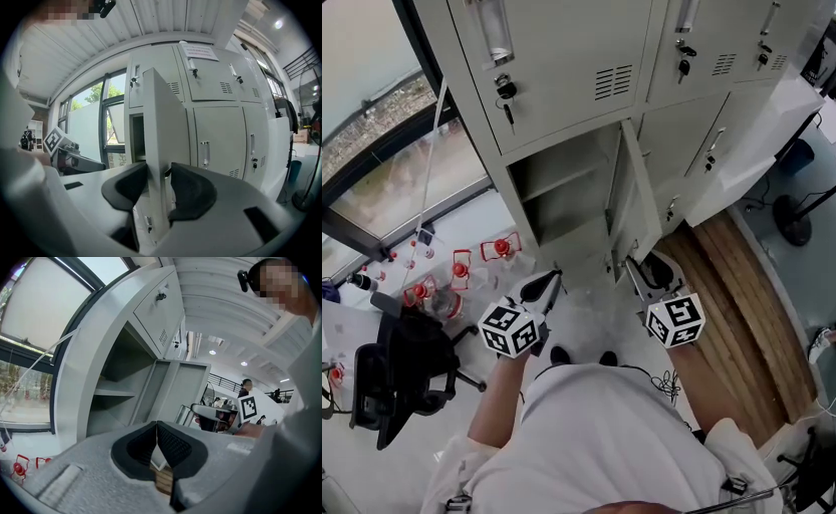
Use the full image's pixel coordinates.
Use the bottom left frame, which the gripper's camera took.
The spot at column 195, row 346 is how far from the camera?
roughly 5.01 meters
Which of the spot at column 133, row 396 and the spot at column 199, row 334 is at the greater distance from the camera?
the spot at column 199, row 334
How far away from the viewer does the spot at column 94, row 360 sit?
roughly 0.13 meters
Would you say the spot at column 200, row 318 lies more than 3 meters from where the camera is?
no
